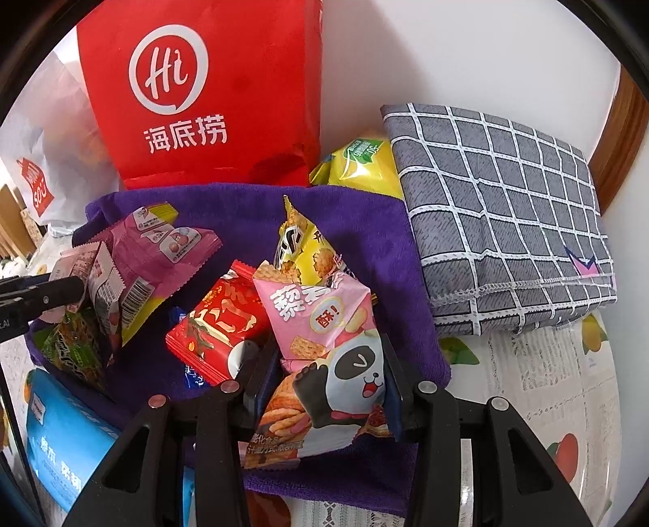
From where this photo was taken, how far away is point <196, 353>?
I'd estimate 105 millimetres.
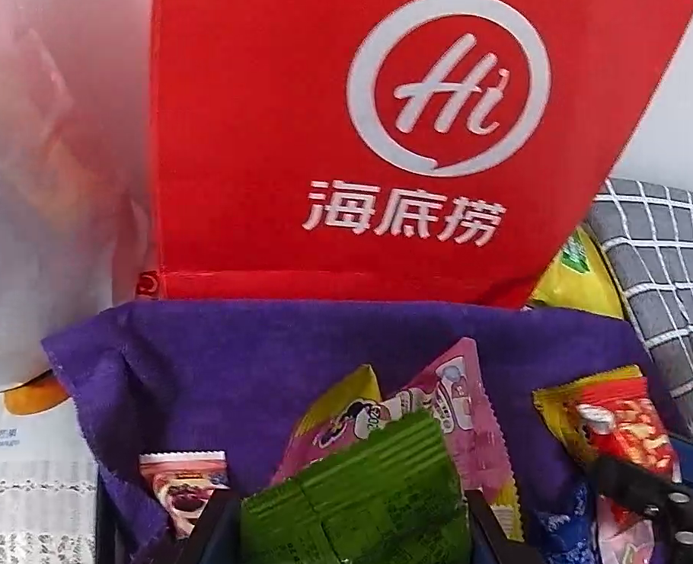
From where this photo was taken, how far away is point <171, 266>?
I'd estimate 209 millimetres.
